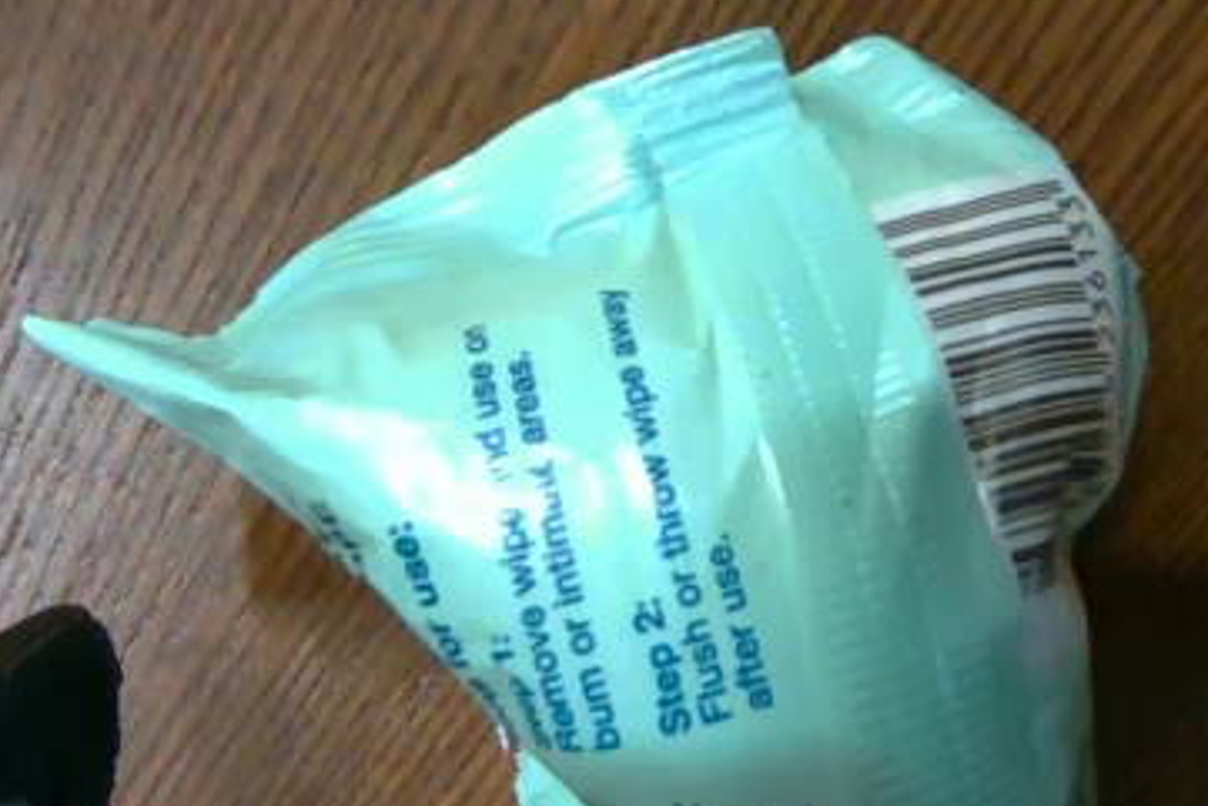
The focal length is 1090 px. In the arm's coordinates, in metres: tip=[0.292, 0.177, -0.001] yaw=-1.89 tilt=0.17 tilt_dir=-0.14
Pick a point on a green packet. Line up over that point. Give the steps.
Green packet: at (680, 392)
Where the gripper would land: (719, 593)
Error right in the picture ≈ -0.001 m
Error up in the picture ≈ 0.037 m
Picture right, in the arm's axes = (cos(yaw), sin(yaw)) = (cos(-1.89), sin(-1.89)) = (-0.314, -0.949)
Picture up, in the arm's axes = (-sin(yaw), cos(yaw)) = (0.949, -0.314)
Move = error right · picture right + error up · picture up = -0.001 · (-0.314, -0.949) + 0.037 · (0.949, -0.314) = (0.035, -0.011) m
New position = tip + move = (0.292, 0.177) + (0.035, -0.011) = (0.327, 0.166) m
Length of the move = √(0.035² + (-0.011)²) = 0.037 m
Lined up before moving (within 0.02 m)? 0.037 ≥ 0.02, so no
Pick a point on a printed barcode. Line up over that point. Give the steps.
Printed barcode: at (1002, 245)
Where the gripper would land: (719, 593)
Error right in the picture ≈ 0.020 m
Error up in the picture ≈ 0.042 m
Picture right, in the arm's axes = (cos(yaw), sin(yaw)) = (cos(-1.89), sin(-1.89)) = (-0.314, -0.949)
Picture up, in the arm's axes = (-sin(yaw), cos(yaw)) = (0.949, -0.314)
Move = error right · picture right + error up · picture up = 0.020 · (-0.314, -0.949) + 0.042 · (0.949, -0.314) = (0.034, -0.032) m
New position = tip + move = (0.292, 0.177) + (0.034, -0.032) = (0.326, 0.145) m
Length of the move = √(0.034² + (-0.032)²) = 0.047 m
Lined up before moving (within 0.02 m)? 0.047 ≥ 0.02, so no
